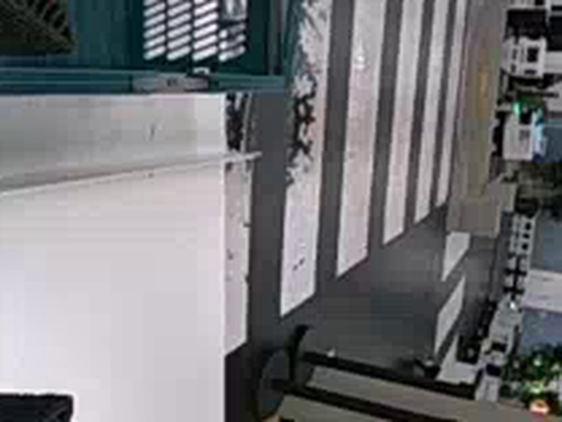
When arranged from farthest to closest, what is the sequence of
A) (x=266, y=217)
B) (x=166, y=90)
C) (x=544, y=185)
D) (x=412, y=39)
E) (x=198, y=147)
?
(x=544, y=185), (x=412, y=39), (x=266, y=217), (x=198, y=147), (x=166, y=90)

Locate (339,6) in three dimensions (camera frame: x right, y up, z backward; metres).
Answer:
(0.291, 1.018, -2.933)

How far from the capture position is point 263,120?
237.5cm

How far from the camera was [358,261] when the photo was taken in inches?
147.83

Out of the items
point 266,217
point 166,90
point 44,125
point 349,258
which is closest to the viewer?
point 166,90

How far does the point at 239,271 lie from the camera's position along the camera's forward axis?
235.8 cm

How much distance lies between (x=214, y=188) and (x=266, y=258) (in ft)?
6.167

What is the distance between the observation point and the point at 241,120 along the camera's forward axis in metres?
2.220

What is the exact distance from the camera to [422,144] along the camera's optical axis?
16.448 feet

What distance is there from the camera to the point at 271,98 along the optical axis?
2415 mm

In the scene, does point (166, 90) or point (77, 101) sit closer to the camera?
point (166, 90)

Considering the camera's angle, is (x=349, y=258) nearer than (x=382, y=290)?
Yes

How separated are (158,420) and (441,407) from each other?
271.0cm

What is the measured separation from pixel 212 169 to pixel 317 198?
91.16 inches

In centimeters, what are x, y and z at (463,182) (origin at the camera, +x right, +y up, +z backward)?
(208.6, 32.4, -665.8)

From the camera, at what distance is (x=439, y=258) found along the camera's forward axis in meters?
6.495

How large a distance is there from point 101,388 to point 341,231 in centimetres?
288.6

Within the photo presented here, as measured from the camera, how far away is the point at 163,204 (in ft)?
2.014

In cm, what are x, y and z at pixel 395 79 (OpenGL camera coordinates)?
(78.8, 89.8, -401.9)

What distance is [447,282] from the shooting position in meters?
7.121

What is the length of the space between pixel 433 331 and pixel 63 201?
673.7 centimetres

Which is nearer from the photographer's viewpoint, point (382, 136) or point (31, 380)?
point (31, 380)

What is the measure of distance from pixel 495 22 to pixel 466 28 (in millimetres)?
1202
